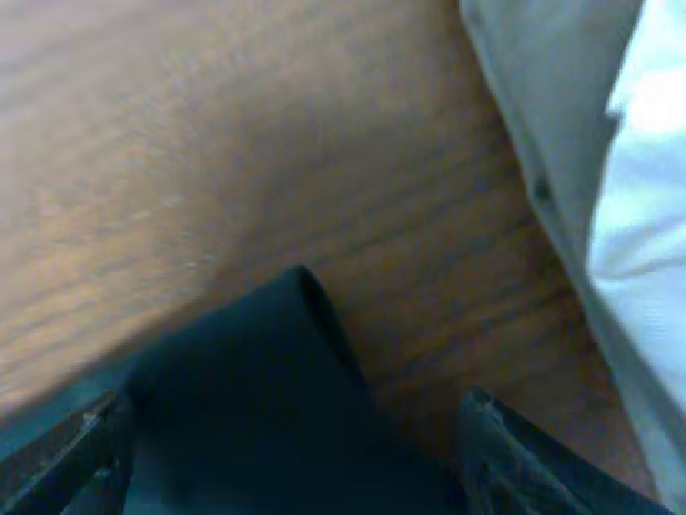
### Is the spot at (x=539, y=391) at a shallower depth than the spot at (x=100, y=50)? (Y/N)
Y

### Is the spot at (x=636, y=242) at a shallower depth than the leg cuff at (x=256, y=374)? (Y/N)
Y

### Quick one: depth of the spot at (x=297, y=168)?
Roughly 4.4 in.

